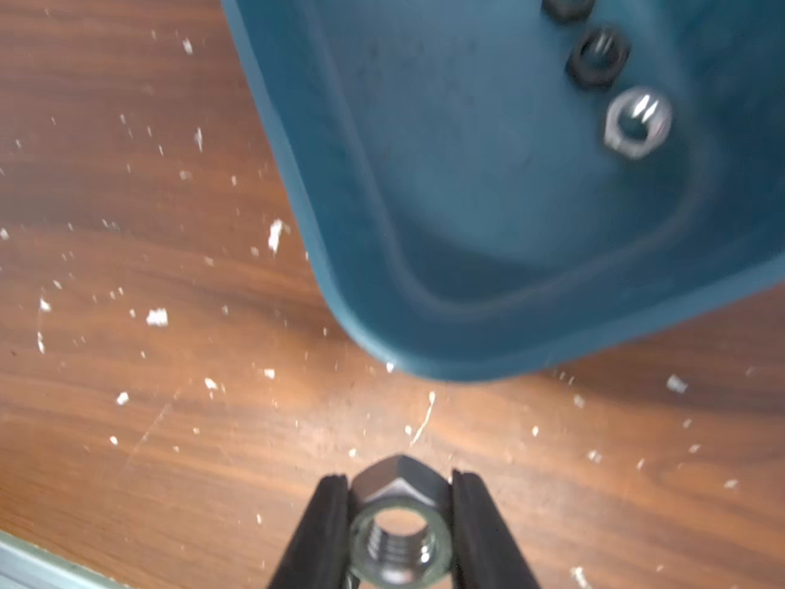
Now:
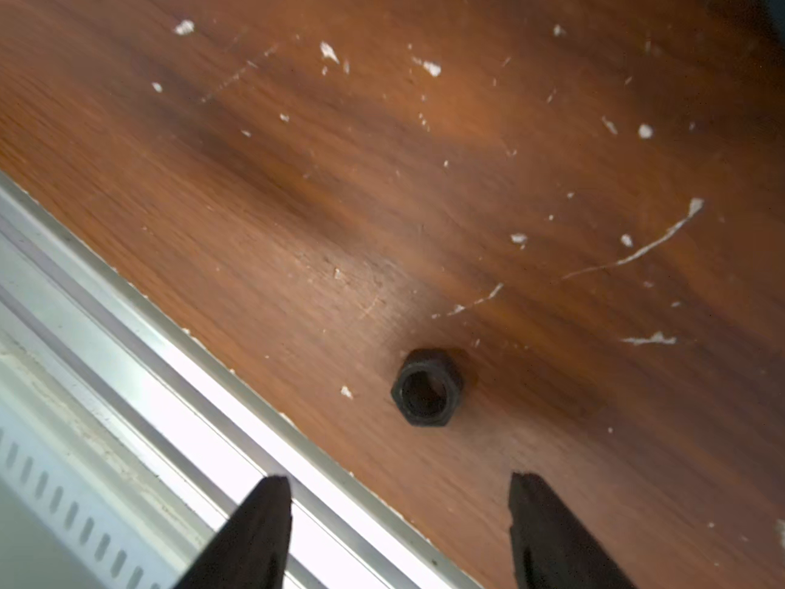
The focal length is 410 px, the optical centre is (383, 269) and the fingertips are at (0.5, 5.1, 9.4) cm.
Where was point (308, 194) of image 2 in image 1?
[225, 473]
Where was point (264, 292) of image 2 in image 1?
[218, 553]
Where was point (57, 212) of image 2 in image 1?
[62, 552]
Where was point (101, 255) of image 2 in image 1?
[99, 572]
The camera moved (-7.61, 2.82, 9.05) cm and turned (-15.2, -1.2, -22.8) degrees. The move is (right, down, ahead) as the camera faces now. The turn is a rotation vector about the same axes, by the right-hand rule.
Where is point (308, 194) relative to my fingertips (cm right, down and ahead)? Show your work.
In image 1: (225, 473)
Lens distortion: small
Corrected for the turn = (225, 473) rotated by (15.2, 1.2, 22.8) degrees = (204, 285)
Parallax in x = 204 - 308 = -104 px
Pixels from centre = 204 - 383 = -179 px
Depth = (focal length · move right - pixels from centre · move ahead) / parallax = (410 · (-7.61) - (-179) · 9.05) / (-104) = (-3120.1 - (-1619.95)) / (-104) = -1500.15 / (-104) = 14.4 cm
Right of the camera = (x - centre x) · depth / focal length = (308 - 383) · 14.4 / 410 = -2.6 cm
Down from the camera = (y - centre y) · depth / focal length = (194 - 269) · 14.4 / 410 = -2.6 cm
From the fingertips = (right, down, depth) - fingertips = (-2.6, -2.6, 14.4) - (0.5, 5.1, 9.4) = (-3.1, -7.7, 5.0) cm
Between the fingers? no
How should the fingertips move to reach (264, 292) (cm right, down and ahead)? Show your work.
In image 1: (218, 553)
Lens distortion: small
Corrected for the turn = (218, 553) rotated by (15.2, 1.2, 22.8) degrees = (179, 345)
Parallax in x = 179 - 264 = -85 px
Pixels from centre = 179 - 383 = -204 px
Depth = (focal length · move right - pixels from centre · move ahead) / parallax = (410 · (-7.61) - (-204) · 9.05) / (-85) = (-3120.1 - (-1846.2)) / (-85) = -1273.9 / (-85) = 15.0 cm
Right of the camera = (x - centre x) · depth / focal length = (264 - 383) · 15.0 / 410 = -4.4 cm
Down from the camera = (y - centre y) · depth / focal length = (292 - 269) · 15.0 / 410 = 0.8 cm
From the fingertips = (right, down, depth) - fingertips = (-4.4, 0.8, 15.0) - (0.5, 5.1, 9.4) = (-4.9, -4.3, 5.6) cm
Between the fingers? no
